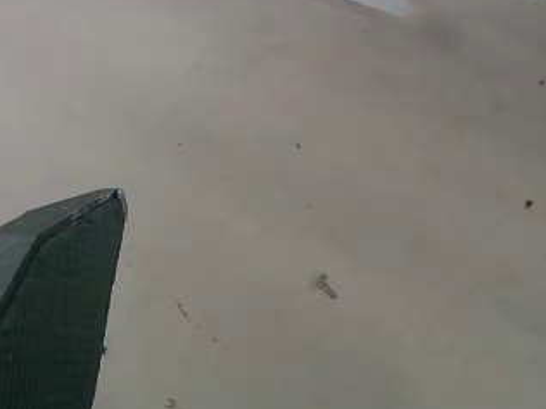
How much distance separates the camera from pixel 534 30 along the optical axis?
274 millimetres

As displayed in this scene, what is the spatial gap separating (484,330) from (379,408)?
0.04m

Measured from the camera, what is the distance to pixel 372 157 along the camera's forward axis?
19.8 centimetres

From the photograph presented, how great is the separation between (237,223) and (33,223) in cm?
9.2

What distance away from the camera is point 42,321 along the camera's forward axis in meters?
0.07

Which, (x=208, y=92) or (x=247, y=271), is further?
(x=208, y=92)

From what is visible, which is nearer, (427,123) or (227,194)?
(227,194)

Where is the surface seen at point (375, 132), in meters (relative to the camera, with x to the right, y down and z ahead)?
(0.032, -0.022, 0.208)

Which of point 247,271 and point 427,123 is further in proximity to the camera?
point 427,123

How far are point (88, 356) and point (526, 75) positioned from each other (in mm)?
209

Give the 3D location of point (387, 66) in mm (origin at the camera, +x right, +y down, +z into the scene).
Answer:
(41, -49, 236)

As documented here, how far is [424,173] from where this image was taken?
0.647ft

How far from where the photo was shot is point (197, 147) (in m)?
0.19

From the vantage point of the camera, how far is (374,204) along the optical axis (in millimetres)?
185

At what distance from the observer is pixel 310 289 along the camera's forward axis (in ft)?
0.53

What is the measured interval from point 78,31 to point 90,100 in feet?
0.13

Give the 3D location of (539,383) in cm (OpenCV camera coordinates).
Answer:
(5.9, 4.0, 14.9)

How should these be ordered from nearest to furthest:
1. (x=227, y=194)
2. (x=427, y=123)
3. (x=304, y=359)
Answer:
1. (x=304, y=359)
2. (x=227, y=194)
3. (x=427, y=123)

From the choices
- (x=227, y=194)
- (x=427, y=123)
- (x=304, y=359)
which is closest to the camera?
(x=304, y=359)

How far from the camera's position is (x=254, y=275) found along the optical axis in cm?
16.2

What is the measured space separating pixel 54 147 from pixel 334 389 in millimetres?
98

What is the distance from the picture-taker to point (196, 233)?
0.17 m

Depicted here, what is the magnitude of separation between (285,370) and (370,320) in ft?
0.08
